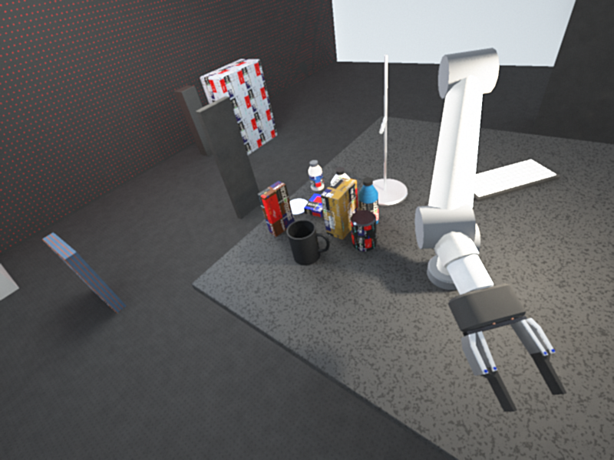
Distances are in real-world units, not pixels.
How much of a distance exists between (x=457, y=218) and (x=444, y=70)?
29.8 centimetres

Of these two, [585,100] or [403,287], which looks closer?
[403,287]

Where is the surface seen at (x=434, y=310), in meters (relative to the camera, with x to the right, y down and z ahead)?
(0.316, 0.198, 0.776)

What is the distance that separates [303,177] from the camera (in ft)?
9.584

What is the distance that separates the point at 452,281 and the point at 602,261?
394 mm

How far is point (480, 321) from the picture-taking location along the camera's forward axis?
1.530 ft

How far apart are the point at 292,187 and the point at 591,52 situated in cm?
222.0

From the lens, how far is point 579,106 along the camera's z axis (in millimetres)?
2159

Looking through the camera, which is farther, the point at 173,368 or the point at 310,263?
the point at 173,368

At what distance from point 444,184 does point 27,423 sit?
223.6 centimetres

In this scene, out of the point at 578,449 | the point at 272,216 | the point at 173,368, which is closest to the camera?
the point at 578,449

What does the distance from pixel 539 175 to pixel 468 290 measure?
32.53 inches

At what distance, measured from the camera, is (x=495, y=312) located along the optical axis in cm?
47.4

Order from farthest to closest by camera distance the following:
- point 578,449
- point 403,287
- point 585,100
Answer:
point 585,100, point 403,287, point 578,449

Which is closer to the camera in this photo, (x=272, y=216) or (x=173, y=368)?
(x=272, y=216)

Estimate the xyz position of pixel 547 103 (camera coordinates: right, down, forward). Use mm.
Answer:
(1722, -909, 2249)

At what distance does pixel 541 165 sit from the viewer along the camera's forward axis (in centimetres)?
111.3

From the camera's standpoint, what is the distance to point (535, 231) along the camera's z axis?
910mm

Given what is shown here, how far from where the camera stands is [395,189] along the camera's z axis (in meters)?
1.140

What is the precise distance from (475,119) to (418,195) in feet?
1.809

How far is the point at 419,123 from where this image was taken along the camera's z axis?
1527mm

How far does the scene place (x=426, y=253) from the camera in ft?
3.001

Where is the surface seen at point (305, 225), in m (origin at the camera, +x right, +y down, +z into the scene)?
(-0.003, -0.013, 0.952)
